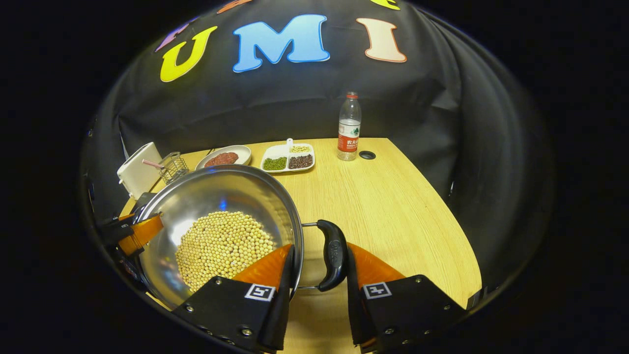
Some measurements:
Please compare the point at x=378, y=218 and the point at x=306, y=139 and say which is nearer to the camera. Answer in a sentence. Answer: When the point at x=378, y=218 and the point at x=306, y=139 are compared by distance to the camera, the closer is the point at x=378, y=218.
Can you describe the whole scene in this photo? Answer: A wide, round-edged view shows a light-coloured table with a pan of pale round beans or pellets, some dishes of food-like items and a bottle. Black gripper parts with orange fingers reach in from the edges, and one pair is at the pan's handle. Behind the table hangs dark cloth with colourful letters on it.
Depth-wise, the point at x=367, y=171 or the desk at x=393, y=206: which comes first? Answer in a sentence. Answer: Of the desk at x=393, y=206 and the point at x=367, y=171, the one nearer the lens is the desk at x=393, y=206.
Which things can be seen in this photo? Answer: There is a pan of pale round beans or pellets, a bottle, a divided white dish, a plate of reddish food, a wire basket, a white container, a table, colourful letters, dark cloth and gripper fingers.
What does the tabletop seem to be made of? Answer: It seems to be made of light-coloured wood or a wood-look material.
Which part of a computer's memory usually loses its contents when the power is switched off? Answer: RAM
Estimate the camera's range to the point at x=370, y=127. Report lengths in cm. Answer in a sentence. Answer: The picture puts the point at x=370, y=127 at a depth of 55.1 centimetres.
